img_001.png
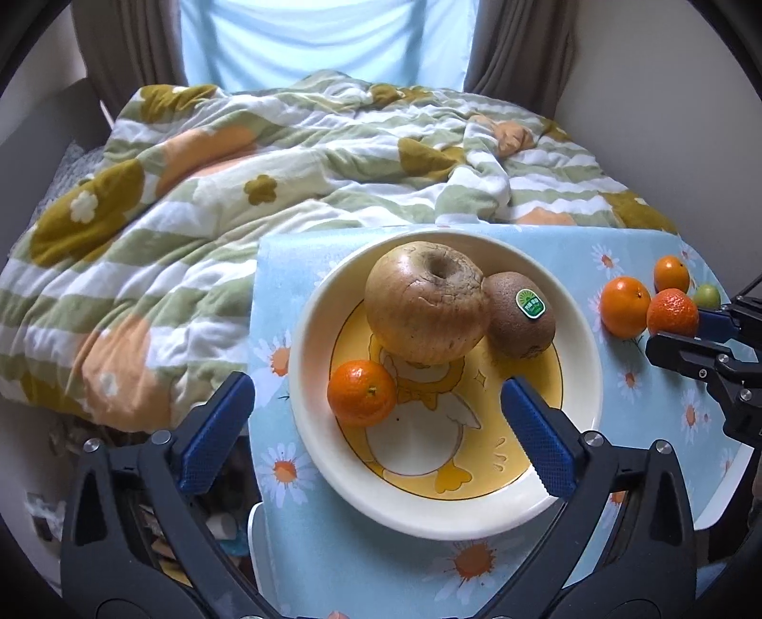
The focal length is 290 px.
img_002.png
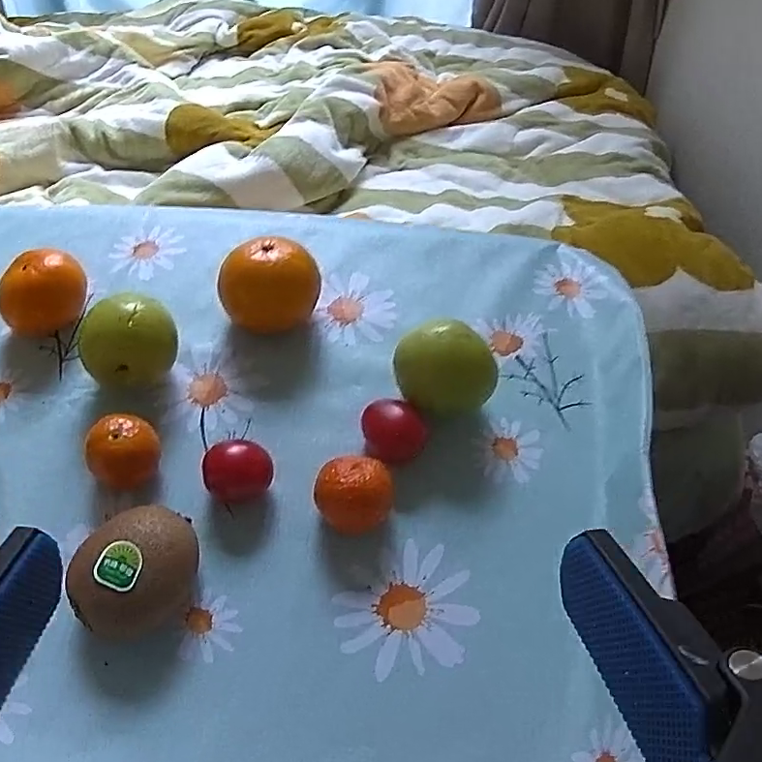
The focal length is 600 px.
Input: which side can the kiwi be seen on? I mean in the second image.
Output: left
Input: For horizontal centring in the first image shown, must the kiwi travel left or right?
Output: left
